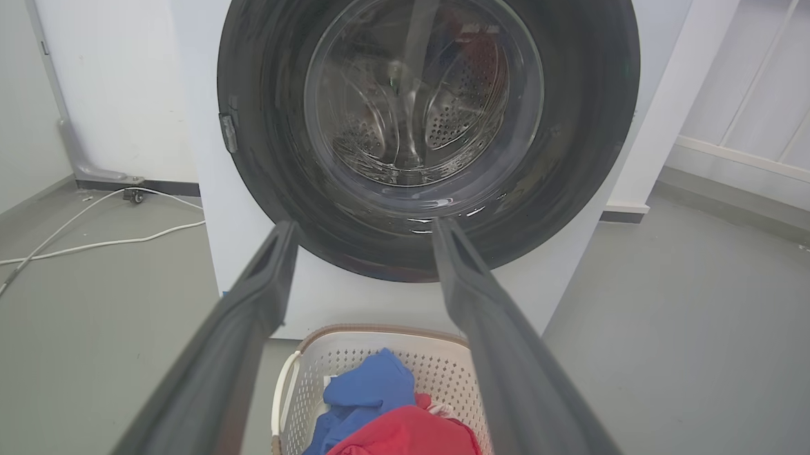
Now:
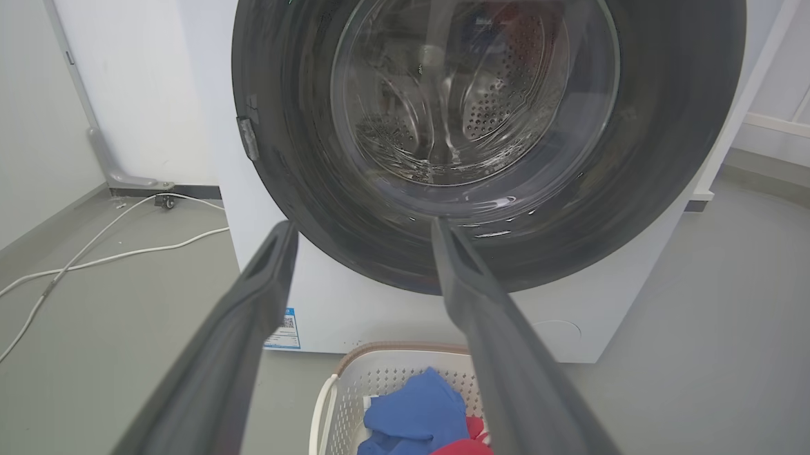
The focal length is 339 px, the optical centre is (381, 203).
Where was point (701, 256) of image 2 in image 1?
[636, 262]
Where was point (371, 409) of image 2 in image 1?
[330, 386]
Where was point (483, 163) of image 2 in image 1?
[437, 167]
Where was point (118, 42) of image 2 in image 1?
[96, 36]
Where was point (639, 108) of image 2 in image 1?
[561, 124]
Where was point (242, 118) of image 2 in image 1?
[224, 114]
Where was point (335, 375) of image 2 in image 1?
[298, 351]
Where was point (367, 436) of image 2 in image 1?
[325, 410]
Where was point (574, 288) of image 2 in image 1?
[514, 280]
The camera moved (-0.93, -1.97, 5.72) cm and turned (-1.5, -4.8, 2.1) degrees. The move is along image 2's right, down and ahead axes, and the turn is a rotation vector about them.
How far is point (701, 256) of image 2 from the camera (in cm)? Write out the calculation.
Same point in image 1: (636, 262)
Lens distortion: too large to triangulate
Estimated depth ~ 89.6 cm
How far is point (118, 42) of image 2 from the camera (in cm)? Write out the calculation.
Same point in image 1: (96, 36)
Lens distortion: too large to triangulate
Estimated depth ~ 89.2 cm
